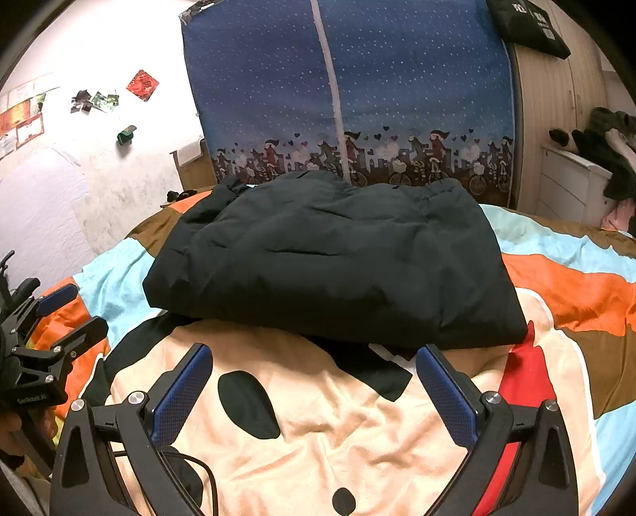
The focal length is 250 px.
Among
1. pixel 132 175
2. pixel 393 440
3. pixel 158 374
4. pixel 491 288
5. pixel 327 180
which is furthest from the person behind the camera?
pixel 132 175

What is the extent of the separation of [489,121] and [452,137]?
207mm

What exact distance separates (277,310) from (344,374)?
0.10 metres

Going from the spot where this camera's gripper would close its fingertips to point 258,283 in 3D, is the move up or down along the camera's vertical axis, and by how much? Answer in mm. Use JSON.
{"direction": "up", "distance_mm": 26}

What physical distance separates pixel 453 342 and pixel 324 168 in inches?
37.70

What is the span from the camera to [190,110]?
184.9cm

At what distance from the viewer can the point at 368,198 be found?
0.31 m

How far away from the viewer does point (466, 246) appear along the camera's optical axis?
0.796ft

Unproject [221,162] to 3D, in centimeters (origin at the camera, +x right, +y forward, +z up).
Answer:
(-51.8, 119.1, 62.0)

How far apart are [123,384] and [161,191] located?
2.22 metres

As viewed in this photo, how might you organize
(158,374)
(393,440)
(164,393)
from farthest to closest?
1. (158,374)
2. (393,440)
3. (164,393)

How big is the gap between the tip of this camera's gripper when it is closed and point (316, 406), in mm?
125

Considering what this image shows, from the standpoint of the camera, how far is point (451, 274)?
222 mm

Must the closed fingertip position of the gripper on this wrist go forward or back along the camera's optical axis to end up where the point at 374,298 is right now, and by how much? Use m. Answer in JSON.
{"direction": "forward", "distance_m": 0.092}

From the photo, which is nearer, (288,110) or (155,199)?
(288,110)

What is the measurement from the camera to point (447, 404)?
0.08 metres

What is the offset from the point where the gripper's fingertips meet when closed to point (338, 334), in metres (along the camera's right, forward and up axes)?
(0.024, 0.115, -0.025)

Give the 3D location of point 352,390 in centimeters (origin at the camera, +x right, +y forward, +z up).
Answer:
(3.8, 21.9, -11.5)

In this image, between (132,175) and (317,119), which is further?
(132,175)

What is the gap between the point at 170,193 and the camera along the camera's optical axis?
47.12 inches

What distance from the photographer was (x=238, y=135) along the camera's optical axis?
1036 millimetres

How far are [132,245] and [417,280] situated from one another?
0.64m

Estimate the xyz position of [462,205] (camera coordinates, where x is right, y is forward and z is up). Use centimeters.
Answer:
(20.9, 29.0, 9.6)

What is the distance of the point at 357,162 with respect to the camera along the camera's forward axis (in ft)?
3.05

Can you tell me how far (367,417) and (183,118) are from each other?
8.953 ft

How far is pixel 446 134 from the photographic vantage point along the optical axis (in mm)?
745

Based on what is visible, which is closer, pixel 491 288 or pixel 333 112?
pixel 491 288
